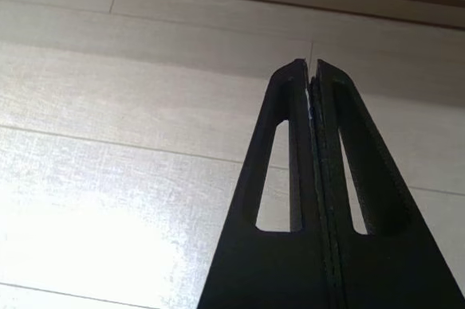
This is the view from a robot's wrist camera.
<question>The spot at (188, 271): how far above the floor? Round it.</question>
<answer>It's 0 centimetres up.</answer>
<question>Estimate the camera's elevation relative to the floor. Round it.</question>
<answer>The camera is at 69 centimetres.</answer>
